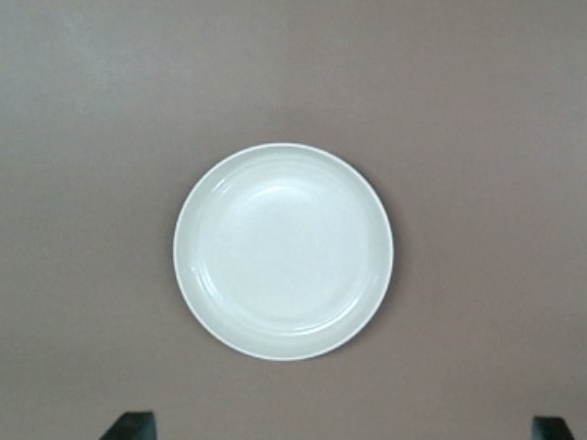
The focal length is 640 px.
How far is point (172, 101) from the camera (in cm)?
59.5
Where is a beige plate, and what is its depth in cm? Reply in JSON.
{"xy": [286, 252], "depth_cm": 60.0}
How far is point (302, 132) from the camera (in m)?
0.597
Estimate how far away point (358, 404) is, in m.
0.612
